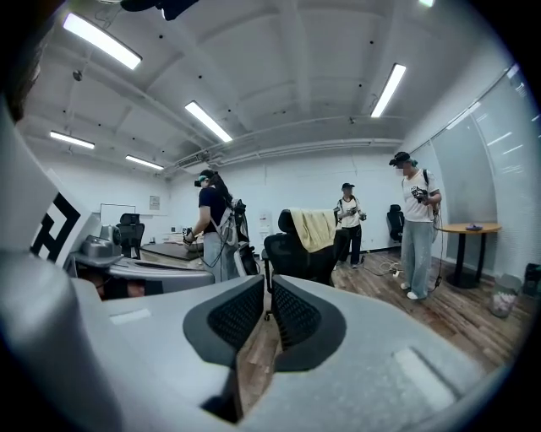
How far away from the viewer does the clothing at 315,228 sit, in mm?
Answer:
525 millimetres
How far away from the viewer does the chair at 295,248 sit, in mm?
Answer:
706 millimetres
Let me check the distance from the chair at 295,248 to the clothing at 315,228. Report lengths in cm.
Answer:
23.4 centimetres
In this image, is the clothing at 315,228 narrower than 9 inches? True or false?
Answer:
True
